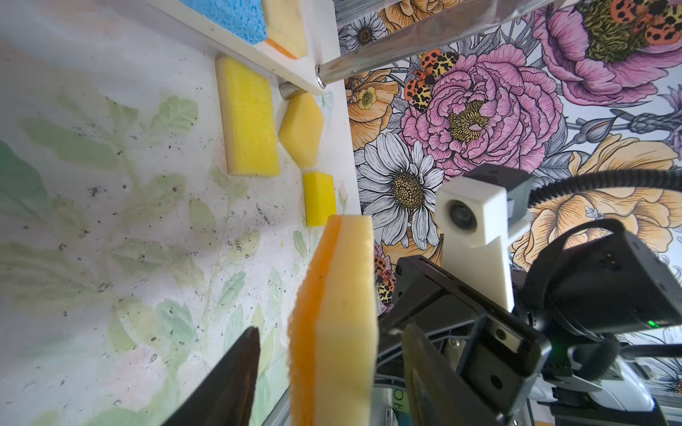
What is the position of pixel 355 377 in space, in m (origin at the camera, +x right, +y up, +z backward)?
(0.006, -0.047, -0.069)

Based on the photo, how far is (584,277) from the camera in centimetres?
16.8

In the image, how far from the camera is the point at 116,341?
157 millimetres

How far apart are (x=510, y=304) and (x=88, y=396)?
268 millimetres

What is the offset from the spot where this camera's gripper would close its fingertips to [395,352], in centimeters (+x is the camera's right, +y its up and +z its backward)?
(3.7, -2.9, -4.4)

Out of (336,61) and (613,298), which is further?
(336,61)

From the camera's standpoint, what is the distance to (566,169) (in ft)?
1.853

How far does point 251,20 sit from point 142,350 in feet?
0.806

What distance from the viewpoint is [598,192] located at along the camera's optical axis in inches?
21.54

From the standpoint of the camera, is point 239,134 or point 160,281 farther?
point 239,134

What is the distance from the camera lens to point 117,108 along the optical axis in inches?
6.72

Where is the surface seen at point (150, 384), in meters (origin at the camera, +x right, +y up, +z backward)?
(-0.131, -0.121, -0.173)

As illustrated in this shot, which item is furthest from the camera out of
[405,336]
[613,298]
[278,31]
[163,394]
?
[278,31]

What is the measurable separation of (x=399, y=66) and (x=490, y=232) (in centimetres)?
68.0

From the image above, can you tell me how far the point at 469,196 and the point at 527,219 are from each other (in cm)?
4.4

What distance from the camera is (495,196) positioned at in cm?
12.6

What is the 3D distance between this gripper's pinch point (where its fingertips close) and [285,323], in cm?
25.2

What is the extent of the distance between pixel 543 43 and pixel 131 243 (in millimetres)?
832

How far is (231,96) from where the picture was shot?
0.829ft

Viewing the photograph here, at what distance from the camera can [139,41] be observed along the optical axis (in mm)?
189

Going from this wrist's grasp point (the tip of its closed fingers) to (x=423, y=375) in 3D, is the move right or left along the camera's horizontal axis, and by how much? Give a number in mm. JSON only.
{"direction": "right", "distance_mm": 30}

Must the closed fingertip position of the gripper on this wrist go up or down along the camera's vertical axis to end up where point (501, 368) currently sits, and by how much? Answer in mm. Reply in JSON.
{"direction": "down", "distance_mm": 43}

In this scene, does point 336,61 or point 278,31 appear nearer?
point 278,31

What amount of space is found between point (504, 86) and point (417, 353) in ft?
2.377

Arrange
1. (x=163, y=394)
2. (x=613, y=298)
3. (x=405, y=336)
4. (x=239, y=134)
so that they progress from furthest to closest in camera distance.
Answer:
(x=239, y=134) > (x=163, y=394) > (x=613, y=298) > (x=405, y=336)

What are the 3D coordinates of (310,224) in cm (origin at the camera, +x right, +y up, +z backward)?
(-3.7, -3.0, -39.9)

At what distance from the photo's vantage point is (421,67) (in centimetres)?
66.2
